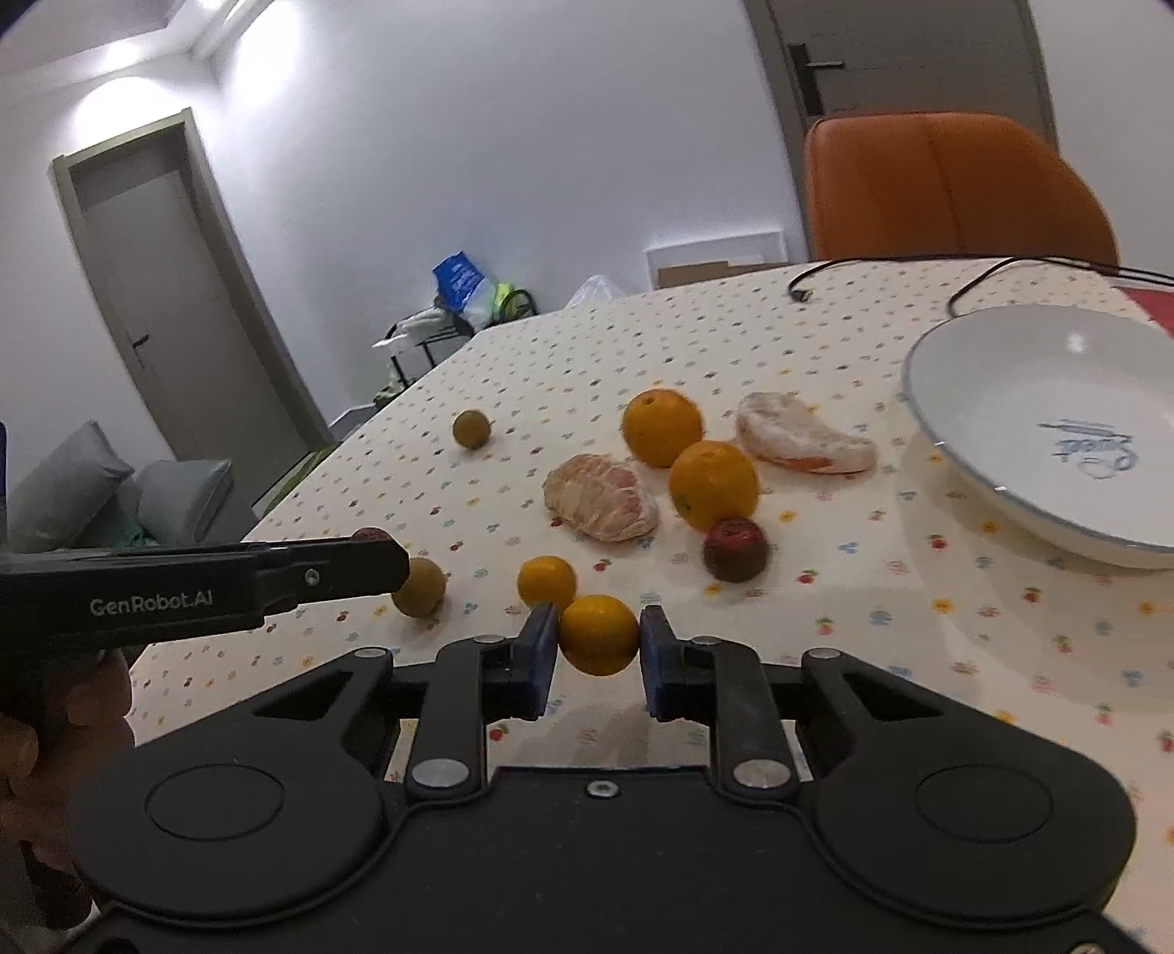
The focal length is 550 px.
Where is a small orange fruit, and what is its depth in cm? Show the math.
Location: (662, 422)
Edge pixels: (631, 450), (689, 400)
Apparent span = √((689 − 631)² + (450 − 400)²) = 77 px
True span ≈ 3.9 cm
Distance from the camera = focal length × true span ÷ apparent span = 550 × 3.9 ÷ 77 = 27.9 cm
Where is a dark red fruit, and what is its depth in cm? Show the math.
Location: (735, 551)
Edge pixels: (712, 574), (759, 527)
Apparent span = √((759 − 712)² + (574 − 527)²) = 66 px
True span ≈ 2.5 cm
Distance from the camera = focal length × true span ÷ apparent span = 550 × 2.5 ÷ 66 = 20.8 cm
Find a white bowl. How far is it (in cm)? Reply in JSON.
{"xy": [1049, 405], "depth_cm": 21.4}
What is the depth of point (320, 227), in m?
2.04
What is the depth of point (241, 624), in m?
0.12
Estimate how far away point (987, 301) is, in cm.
33.3
